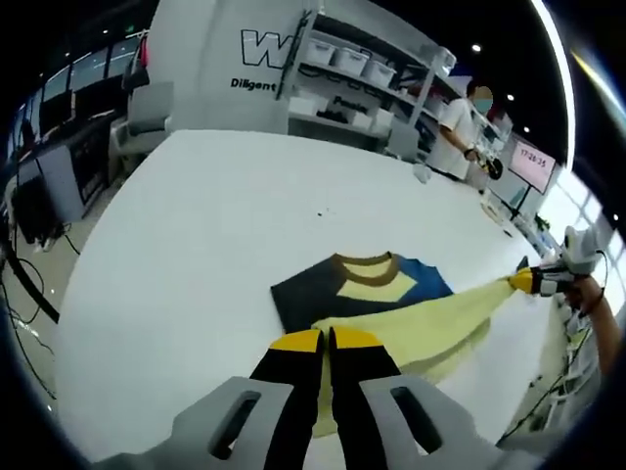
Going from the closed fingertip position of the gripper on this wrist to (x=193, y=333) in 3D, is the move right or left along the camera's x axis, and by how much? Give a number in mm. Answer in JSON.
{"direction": "left", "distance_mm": 142}

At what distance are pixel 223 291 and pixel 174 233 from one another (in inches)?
5.67

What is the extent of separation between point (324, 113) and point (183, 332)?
2188mm

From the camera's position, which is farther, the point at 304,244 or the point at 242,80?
the point at 242,80

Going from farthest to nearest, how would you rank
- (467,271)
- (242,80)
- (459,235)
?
(242,80)
(459,235)
(467,271)

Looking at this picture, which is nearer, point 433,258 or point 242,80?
point 433,258

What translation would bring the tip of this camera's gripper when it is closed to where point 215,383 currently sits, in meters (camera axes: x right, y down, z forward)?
(-0.104, 0.105, 0.032)

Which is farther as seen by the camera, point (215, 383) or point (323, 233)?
point (323, 233)

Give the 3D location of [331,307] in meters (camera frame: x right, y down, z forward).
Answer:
(0.018, 0.098, 0.266)

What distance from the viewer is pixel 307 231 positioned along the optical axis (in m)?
0.384

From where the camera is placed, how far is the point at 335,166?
0.687m

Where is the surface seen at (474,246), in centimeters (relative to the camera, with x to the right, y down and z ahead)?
(54.3, 3.9, 56.5)

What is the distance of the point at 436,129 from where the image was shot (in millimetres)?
2761

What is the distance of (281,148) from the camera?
70.4 centimetres

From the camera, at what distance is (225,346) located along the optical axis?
19.3 cm

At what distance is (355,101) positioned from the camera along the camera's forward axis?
233.3 centimetres

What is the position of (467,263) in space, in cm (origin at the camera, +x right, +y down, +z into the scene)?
(41.5, 8.1, 46.4)

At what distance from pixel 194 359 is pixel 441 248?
1.869 ft

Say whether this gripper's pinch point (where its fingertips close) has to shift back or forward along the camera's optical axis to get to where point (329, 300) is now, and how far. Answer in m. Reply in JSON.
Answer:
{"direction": "forward", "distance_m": 0.151}

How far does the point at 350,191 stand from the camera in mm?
569

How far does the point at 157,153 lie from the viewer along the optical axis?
478 millimetres

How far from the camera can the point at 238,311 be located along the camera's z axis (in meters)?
0.231

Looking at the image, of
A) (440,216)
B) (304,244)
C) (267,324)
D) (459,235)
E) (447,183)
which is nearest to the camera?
(267,324)

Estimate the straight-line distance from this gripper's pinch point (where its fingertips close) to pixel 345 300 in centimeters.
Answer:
17.0

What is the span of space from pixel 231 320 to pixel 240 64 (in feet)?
8.307

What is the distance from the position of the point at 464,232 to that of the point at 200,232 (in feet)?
2.606

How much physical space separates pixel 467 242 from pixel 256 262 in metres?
0.650
